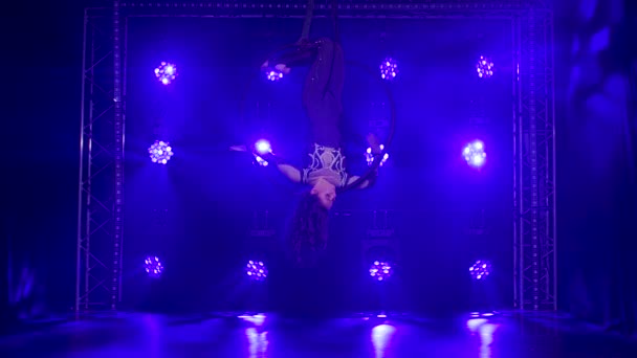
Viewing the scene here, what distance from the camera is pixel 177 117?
7465 millimetres

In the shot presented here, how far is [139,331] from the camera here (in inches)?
238

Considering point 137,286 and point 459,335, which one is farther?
point 137,286

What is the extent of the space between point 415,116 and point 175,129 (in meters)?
3.09

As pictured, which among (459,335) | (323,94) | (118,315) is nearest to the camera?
(323,94)

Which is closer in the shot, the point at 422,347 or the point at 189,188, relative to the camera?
the point at 422,347

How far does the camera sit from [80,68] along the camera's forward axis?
7383 millimetres

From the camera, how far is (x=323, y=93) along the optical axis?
491 centimetres

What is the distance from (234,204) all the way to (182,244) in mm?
827

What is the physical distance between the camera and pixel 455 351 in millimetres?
5062

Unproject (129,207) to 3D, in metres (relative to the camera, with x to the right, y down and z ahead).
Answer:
(-2.43, 0.37, 7.45)

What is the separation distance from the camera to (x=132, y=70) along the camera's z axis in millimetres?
7500

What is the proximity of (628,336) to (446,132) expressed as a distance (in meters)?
3.13

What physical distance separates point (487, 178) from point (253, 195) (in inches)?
119

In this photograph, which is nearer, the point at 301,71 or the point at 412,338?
the point at 412,338

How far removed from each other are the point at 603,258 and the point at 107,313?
5794 millimetres

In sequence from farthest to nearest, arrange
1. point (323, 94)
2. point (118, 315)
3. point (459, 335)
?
point (118, 315), point (459, 335), point (323, 94)

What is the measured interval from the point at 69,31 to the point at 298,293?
4323mm

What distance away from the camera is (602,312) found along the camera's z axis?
6.18m

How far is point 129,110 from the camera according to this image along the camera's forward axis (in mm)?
7492

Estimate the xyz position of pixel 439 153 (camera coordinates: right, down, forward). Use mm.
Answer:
(1558, -331, 7465)

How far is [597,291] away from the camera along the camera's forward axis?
20.7 ft

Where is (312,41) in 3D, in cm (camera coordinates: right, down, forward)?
(-5, -115, 483)
